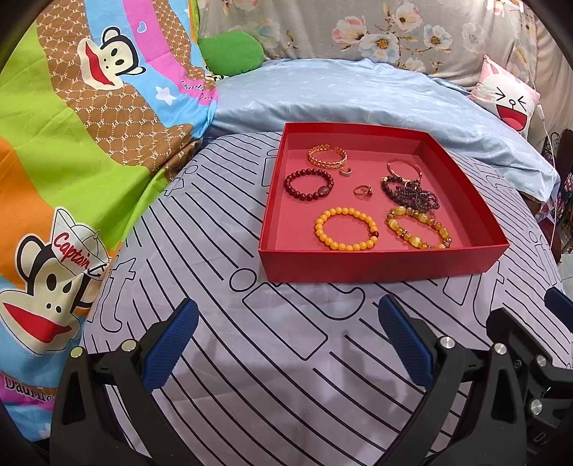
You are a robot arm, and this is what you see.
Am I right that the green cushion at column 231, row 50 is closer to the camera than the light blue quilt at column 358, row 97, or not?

nope

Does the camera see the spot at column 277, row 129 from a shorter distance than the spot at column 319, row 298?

nope

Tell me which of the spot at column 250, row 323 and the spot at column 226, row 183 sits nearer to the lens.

The spot at column 250, row 323 is the nearer one.

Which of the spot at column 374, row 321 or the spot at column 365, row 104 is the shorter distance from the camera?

The spot at column 374, row 321 sits closer.

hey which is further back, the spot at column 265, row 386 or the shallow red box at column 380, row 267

The shallow red box at column 380, row 267 is deeper.

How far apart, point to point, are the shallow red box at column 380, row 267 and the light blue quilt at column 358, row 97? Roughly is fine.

About 19 in.

